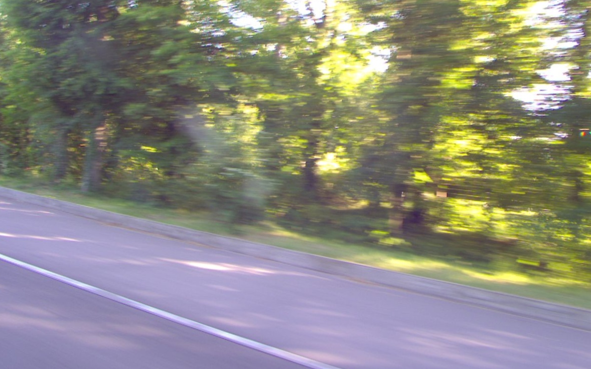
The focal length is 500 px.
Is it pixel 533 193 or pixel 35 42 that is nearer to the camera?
pixel 533 193

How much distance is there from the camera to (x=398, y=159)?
39.5 feet

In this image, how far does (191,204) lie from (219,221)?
8.48 ft

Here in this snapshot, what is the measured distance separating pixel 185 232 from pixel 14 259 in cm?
489

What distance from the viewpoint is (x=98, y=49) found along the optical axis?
17122mm

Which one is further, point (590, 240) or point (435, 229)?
point (435, 229)

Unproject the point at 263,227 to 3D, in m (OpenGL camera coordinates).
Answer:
(-0.82, -1.06, -12.55)

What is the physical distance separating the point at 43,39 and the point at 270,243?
12.0 m

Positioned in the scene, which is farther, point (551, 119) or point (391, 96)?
point (391, 96)

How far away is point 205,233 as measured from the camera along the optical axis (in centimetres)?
1189

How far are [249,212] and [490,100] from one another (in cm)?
601

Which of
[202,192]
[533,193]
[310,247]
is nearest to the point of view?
[310,247]

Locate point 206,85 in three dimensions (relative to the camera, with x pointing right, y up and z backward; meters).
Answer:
(-2.49, 2.65, -14.03)

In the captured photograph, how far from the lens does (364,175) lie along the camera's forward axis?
44.3 ft

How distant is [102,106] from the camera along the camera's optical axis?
17694mm

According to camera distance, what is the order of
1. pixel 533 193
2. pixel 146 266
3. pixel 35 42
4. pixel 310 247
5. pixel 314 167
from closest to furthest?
pixel 146 266 < pixel 310 247 < pixel 533 193 < pixel 35 42 < pixel 314 167

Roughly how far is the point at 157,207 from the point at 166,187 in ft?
2.97

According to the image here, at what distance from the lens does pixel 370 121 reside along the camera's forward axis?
64.2ft

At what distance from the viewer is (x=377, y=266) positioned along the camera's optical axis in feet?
31.6

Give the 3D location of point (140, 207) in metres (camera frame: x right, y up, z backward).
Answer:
(-5.03, -0.73, -16.31)

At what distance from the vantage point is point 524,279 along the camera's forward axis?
1030 centimetres

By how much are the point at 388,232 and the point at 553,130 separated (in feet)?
16.1

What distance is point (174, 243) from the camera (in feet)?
38.4
